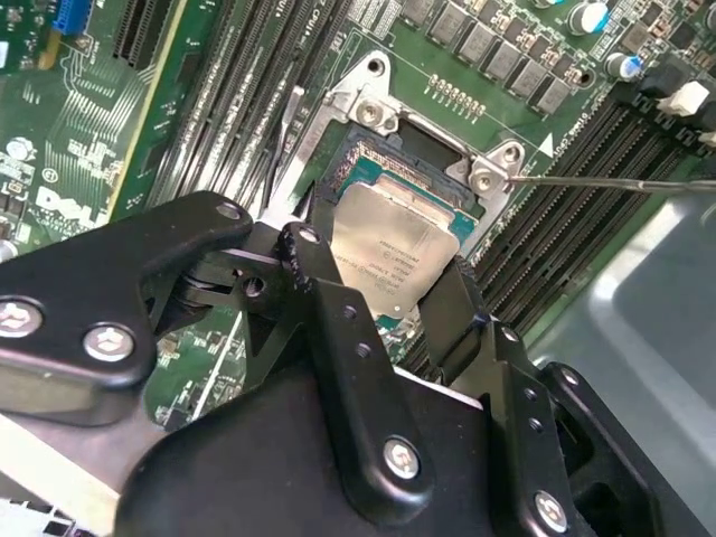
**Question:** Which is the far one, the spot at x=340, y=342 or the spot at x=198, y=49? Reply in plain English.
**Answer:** Of the two, the spot at x=340, y=342 and the spot at x=198, y=49, the farther is the spot at x=198, y=49.

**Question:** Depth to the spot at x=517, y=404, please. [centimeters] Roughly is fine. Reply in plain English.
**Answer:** In this image, the depth of the spot at x=517, y=404 is roughly 9 centimetres.

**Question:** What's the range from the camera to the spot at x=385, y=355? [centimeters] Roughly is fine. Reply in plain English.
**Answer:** Along the camera's viewing axis, the spot at x=385, y=355 is 8 centimetres out.

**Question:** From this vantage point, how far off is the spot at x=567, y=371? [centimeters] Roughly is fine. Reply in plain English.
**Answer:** In camera coordinates, the spot at x=567, y=371 has a depth of 12 centimetres.

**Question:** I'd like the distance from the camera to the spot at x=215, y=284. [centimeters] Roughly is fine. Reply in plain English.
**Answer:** From where the picture was taken, the spot at x=215, y=284 is about 10 centimetres away.

